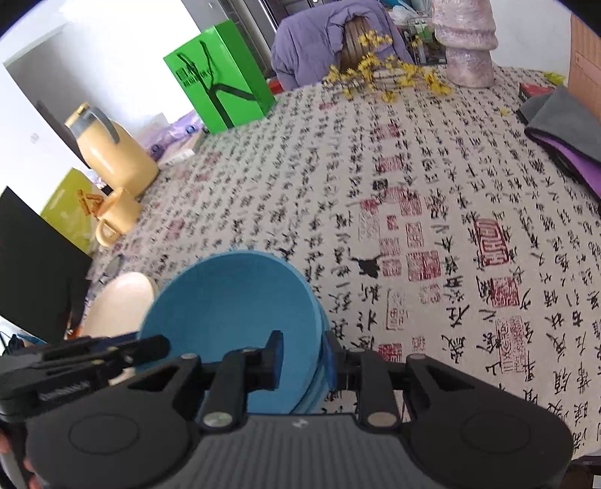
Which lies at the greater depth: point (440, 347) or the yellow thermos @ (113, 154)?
The yellow thermos @ (113, 154).

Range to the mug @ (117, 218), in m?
0.530 m.

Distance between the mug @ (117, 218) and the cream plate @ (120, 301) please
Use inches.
9.5 in.

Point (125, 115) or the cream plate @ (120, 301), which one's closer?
The cream plate @ (120, 301).

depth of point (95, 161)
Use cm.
53.6 cm.

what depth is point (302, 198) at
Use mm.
387 mm.

